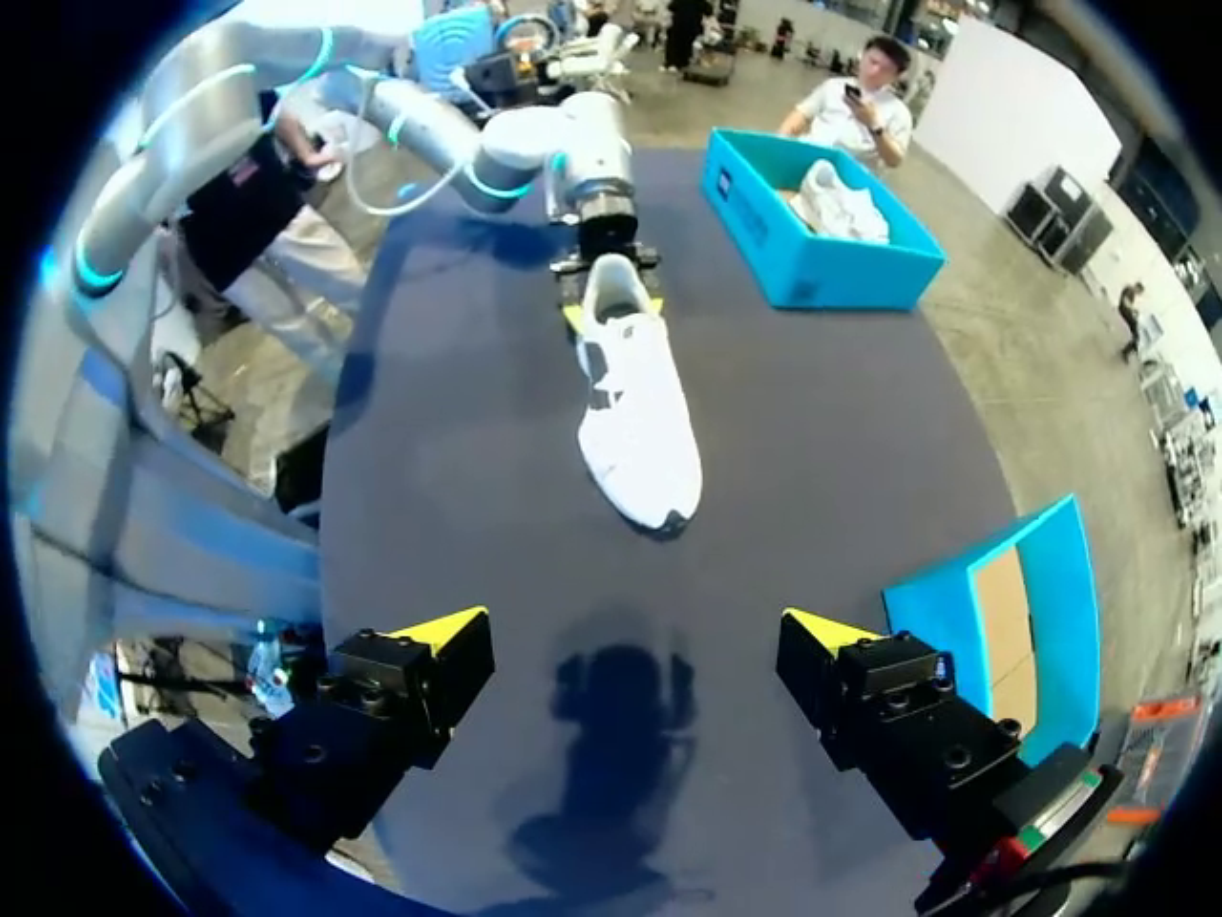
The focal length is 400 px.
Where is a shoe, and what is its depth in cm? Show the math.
Position in the image: (634, 434)
Edge pixels: (587, 408), (679, 384)
Span in pixels = √((679 - 587)² + (408 - 384)²) = 95 px
Actual span ≈ 9.4 cm
Distance = focal length · actual span / span in pixels = 400 · 9.4 / 95 = 39.6 cm
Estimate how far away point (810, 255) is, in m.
0.428
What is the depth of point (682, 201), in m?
0.628
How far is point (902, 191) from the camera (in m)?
2.264
